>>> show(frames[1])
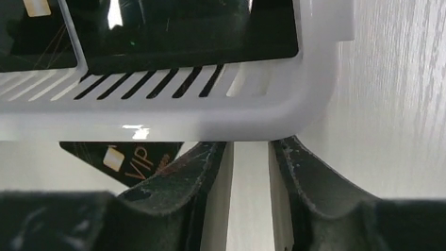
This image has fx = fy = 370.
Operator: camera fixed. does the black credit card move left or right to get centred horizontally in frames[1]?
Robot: right
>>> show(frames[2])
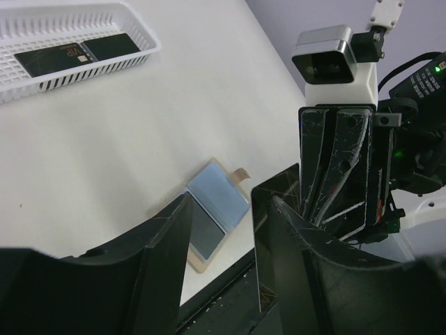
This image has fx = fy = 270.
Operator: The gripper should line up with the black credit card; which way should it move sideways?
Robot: left
